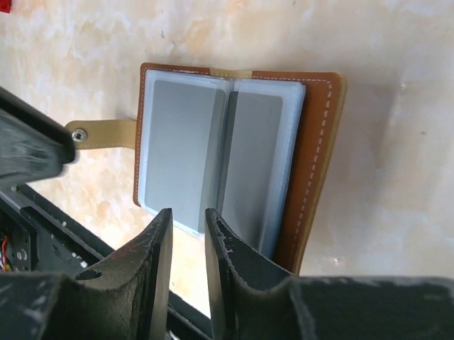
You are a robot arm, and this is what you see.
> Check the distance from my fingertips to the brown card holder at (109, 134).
About 10.6 cm
